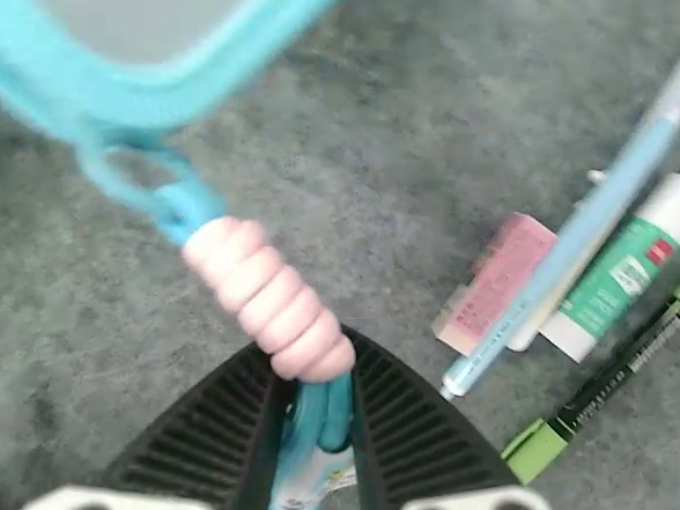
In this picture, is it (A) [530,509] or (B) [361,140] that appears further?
(B) [361,140]

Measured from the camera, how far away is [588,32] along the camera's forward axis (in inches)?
7.79

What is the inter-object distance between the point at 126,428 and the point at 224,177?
114 millimetres

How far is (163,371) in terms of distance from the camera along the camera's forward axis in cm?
21.8

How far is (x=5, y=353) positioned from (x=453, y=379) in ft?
0.591

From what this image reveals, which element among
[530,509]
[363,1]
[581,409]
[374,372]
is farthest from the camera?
[581,409]

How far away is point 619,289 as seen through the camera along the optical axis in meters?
0.200

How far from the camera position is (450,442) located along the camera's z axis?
0.091 metres

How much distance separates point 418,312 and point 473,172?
61 millimetres

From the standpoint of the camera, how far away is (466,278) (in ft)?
0.695

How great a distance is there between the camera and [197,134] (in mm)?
199

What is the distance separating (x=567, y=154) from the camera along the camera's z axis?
0.677 feet

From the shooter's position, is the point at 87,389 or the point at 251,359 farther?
the point at 87,389

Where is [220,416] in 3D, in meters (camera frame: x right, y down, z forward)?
(-0.022, 0.030, 0.096)

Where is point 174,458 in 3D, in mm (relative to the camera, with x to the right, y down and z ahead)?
(-27, 34, 87)

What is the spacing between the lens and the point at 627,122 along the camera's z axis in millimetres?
205

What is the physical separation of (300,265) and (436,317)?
2.41 inches

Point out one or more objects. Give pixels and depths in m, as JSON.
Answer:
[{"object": "green marker", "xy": [613, 377], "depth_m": 0.215}, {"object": "green-and-white glue stick", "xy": [630, 268], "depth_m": 0.199}, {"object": "light blue pen", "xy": [596, 215], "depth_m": 0.201}, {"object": "pink eraser", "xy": [492, 283], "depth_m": 0.201}]
